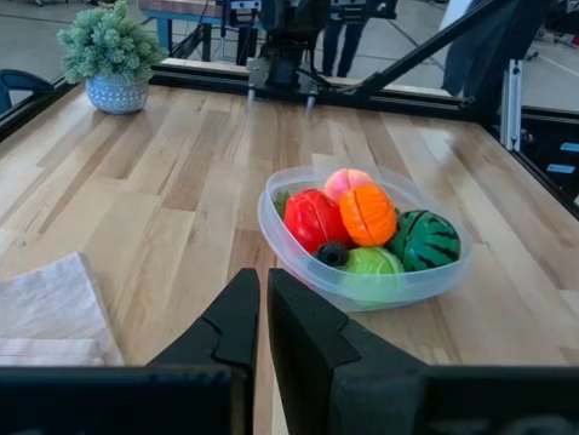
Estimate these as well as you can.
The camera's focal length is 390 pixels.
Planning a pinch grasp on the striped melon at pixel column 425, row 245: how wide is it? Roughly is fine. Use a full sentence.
A gripper closing on the striped melon at pixel column 425, row 245 needs an opening of about 6 cm.
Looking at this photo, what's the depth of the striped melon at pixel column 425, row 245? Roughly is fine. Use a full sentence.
The camera sees the striped melon at pixel column 425, row 245 at a depth of 31 cm.
